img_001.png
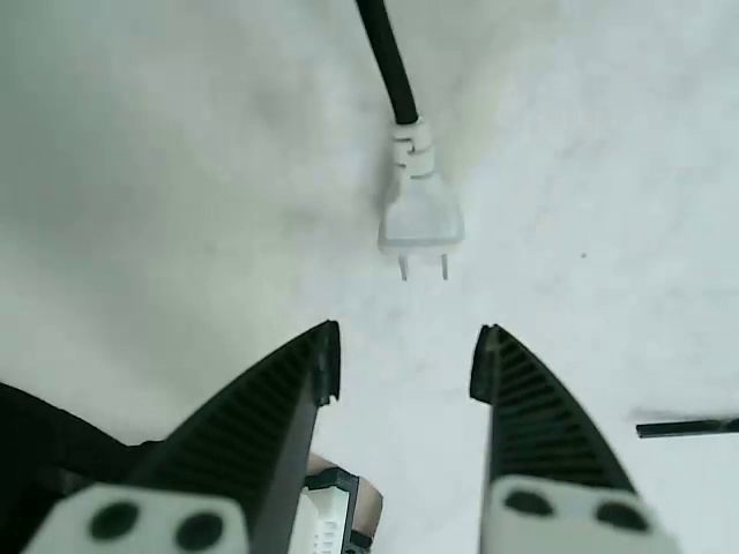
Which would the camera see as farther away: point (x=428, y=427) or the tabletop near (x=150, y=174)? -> Point (x=428, y=427), I'd say.
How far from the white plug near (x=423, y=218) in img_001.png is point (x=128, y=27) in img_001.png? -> 8.4 cm
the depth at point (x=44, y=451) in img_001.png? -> It's 22.8 cm away.
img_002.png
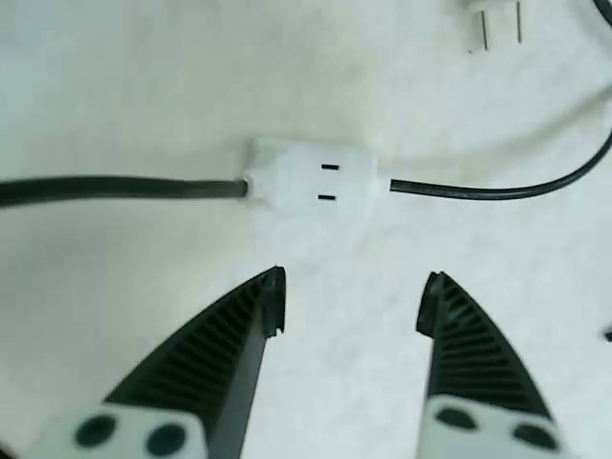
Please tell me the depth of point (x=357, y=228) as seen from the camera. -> Estimated at 18.9 cm.
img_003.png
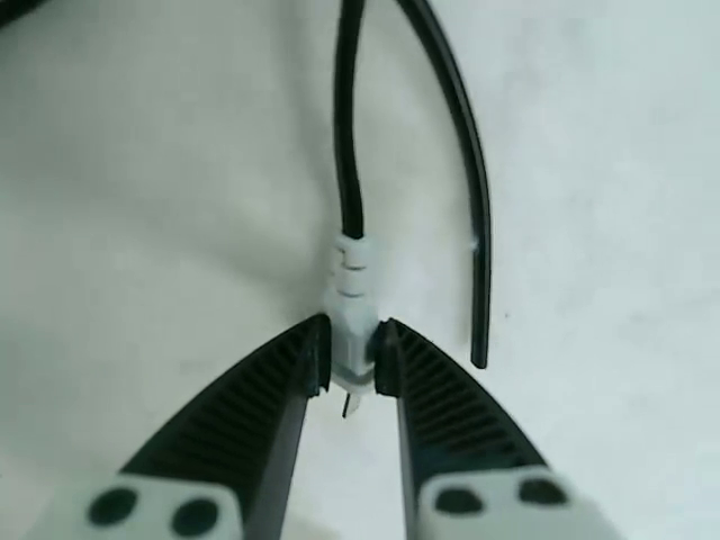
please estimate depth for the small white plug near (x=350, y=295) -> Around 12.0 cm.
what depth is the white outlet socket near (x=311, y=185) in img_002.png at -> Somewhere near 18.3 cm.
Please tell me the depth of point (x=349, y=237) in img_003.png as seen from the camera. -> I'd say 11.2 cm.
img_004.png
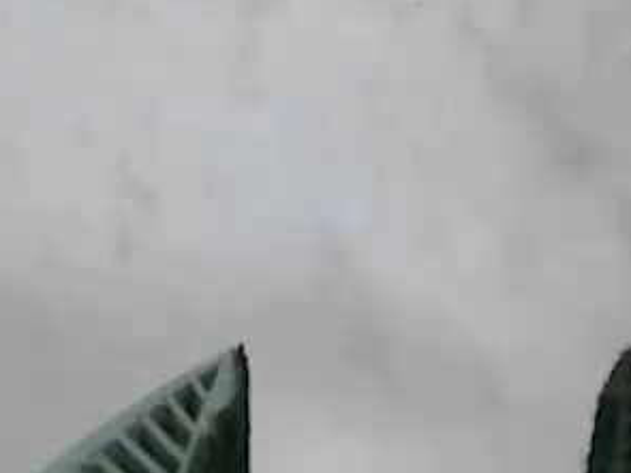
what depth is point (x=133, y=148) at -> That's 18.6 cm.
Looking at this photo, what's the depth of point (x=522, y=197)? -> The depth is 17.7 cm.
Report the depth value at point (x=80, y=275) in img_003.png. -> It's about 12.5 cm away.
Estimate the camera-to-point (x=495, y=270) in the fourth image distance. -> I'd say 17.6 cm.
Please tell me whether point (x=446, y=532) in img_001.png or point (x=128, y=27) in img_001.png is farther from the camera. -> It's point (x=446, y=532) in img_001.png.
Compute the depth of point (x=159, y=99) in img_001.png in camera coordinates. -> Roughly 13.2 cm from the viewpoint.
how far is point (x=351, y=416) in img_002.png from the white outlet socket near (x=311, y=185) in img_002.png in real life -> Estimated: 11.3 cm.
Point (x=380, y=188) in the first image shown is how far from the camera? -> Its depth is about 14.2 cm.
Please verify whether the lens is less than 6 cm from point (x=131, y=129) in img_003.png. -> no
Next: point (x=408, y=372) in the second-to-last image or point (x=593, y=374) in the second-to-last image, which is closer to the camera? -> Point (x=408, y=372) in the second-to-last image is closer.
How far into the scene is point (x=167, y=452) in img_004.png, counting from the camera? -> It's about 10.7 cm away.
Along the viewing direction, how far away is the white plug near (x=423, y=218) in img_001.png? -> Around 14.3 cm.
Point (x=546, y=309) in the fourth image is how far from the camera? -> Somewhere near 17.5 cm.
